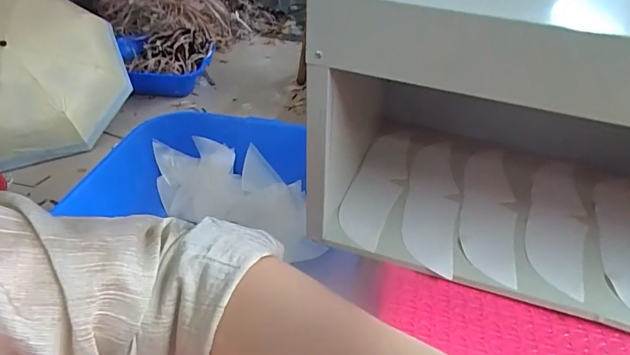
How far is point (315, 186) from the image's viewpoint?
16.97 inches

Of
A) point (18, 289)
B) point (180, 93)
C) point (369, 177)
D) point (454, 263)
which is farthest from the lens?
point (180, 93)

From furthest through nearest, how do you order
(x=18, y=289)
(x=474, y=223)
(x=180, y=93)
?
(x=180, y=93)
(x=474, y=223)
(x=18, y=289)

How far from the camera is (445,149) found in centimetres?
62.1

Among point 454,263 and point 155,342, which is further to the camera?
point 454,263

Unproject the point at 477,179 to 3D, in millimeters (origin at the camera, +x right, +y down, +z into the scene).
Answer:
(222, 3, 569)

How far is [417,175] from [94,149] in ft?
6.477

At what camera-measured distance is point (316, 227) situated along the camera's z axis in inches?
17.99

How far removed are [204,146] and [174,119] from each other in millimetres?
92

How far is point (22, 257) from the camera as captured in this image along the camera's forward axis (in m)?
0.176

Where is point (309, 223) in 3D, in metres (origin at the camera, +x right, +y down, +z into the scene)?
(-0.006, 0.051, 0.456)

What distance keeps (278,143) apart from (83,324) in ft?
2.648

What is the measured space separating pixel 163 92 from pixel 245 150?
1.752 metres

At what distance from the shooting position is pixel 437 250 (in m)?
0.461

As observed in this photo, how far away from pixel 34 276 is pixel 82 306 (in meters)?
0.024

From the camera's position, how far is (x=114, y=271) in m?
0.188

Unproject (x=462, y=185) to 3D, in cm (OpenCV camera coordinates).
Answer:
(19.7, 1.0, 55.8)

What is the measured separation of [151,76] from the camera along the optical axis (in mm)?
2469

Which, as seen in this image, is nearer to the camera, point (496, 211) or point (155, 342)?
point (155, 342)

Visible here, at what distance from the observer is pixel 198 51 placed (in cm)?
259.0

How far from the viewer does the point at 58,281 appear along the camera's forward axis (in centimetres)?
17.7

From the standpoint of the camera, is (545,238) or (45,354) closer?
(45,354)

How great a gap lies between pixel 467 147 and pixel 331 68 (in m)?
0.360
